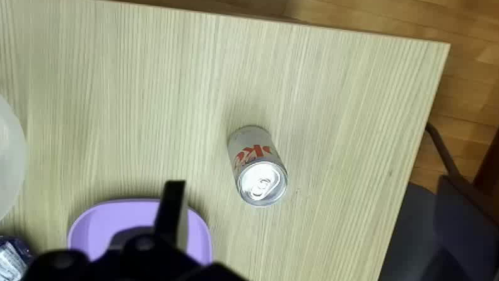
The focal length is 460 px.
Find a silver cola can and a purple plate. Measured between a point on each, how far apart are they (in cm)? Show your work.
Silver cola can: pixel (258, 169), depth ≈ 47.8 cm
Purple plate: pixel (112, 216), depth ≈ 60.6 cm
Gap in the image plane ≈ 19.6 cm
Depth gap = 60.6 - 47.8 = 12.8 cm
Total distance = sqrt(gap in the image plane^2 + depth gap^2) = sqrt(19.6^2 + 12.8^2) = 23.4 cm
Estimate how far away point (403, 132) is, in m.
0.589
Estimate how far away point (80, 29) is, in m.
0.512
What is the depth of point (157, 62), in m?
0.532
